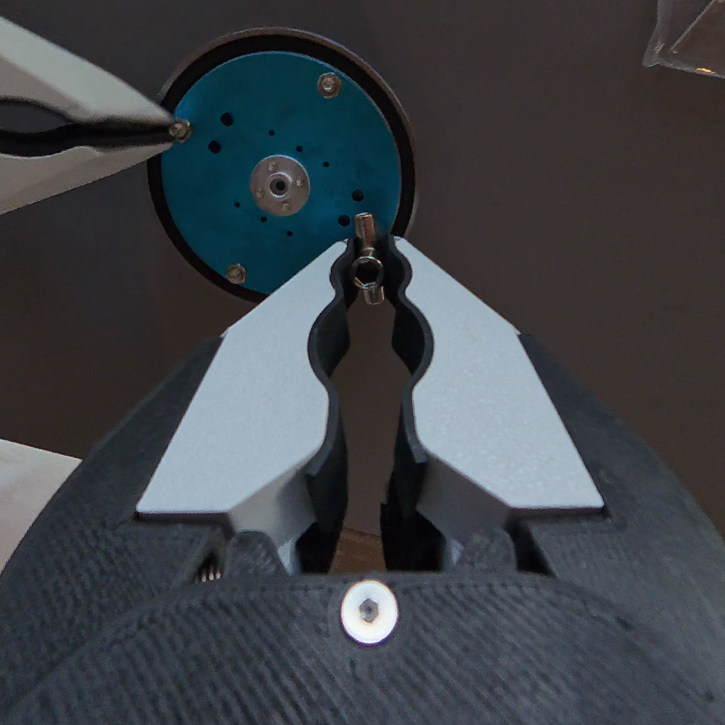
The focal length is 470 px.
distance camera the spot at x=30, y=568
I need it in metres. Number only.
0.064
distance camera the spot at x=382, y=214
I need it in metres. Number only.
0.156
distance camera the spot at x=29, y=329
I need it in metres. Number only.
0.211
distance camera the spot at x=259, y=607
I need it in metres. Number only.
0.056
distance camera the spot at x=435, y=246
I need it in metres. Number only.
0.185
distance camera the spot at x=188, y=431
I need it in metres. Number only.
0.079
